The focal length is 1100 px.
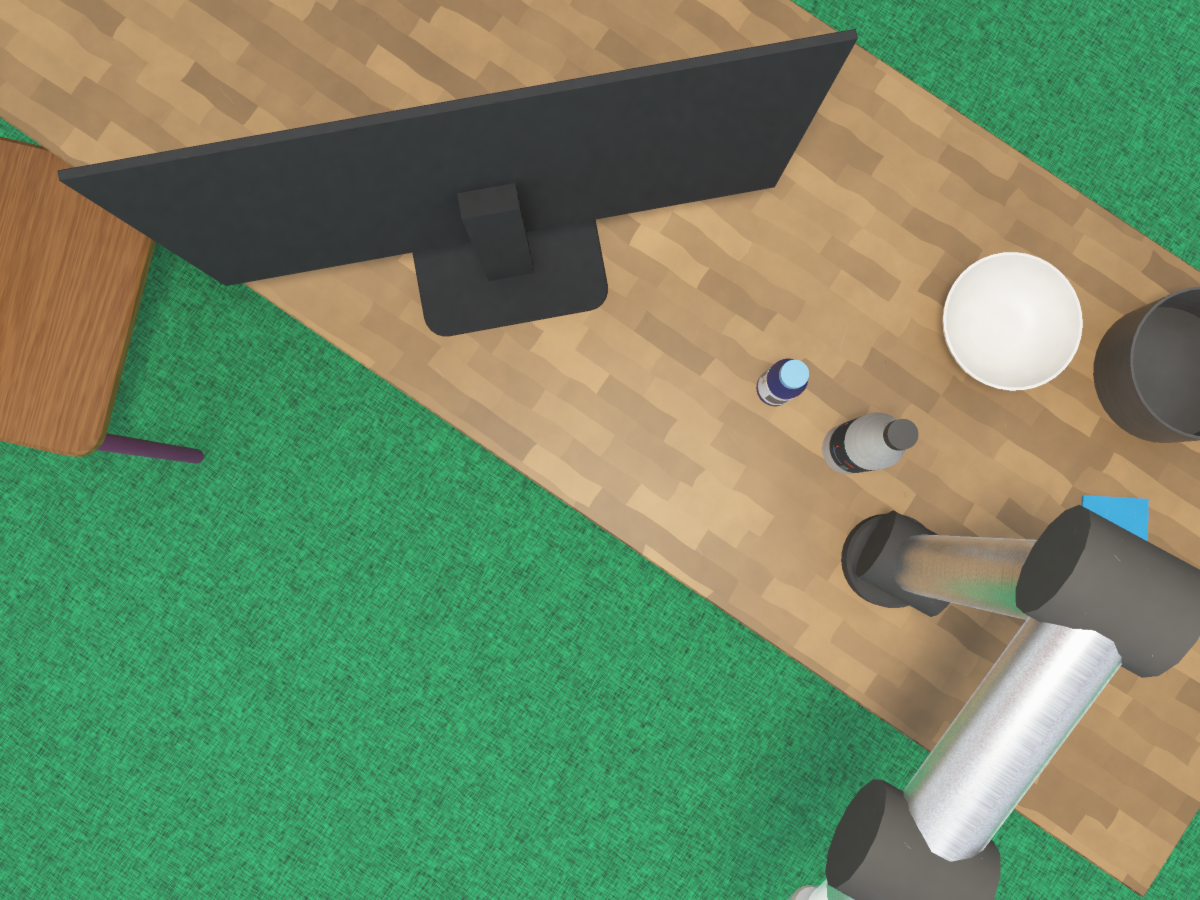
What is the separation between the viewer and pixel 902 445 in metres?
1.064

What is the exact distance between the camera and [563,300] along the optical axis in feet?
4.244

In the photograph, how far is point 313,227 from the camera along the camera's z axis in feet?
3.457

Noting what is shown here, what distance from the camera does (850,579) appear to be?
4.123ft

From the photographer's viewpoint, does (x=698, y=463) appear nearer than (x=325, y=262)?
No

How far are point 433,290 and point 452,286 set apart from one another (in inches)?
0.90

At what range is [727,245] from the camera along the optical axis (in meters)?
1.309

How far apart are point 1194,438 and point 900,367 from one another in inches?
12.72

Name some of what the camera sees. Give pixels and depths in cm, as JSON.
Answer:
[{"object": "bottle", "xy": [868, 443], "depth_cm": 112.6}, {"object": "monitor", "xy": [482, 173], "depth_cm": 98.8}]

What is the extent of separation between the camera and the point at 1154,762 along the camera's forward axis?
127.7 centimetres

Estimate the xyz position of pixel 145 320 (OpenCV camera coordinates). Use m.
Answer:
(-0.860, -0.245, 2.081)

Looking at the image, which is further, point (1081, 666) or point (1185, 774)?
point (1185, 774)

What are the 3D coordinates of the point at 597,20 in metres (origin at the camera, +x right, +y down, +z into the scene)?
(-0.003, -0.517, 1.325)

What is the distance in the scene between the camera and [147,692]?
2039 millimetres

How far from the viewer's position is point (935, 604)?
3.790 ft

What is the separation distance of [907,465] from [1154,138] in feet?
4.101

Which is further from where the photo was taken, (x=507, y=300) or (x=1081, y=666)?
(x=507, y=300)

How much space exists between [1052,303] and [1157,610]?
26.47 inches
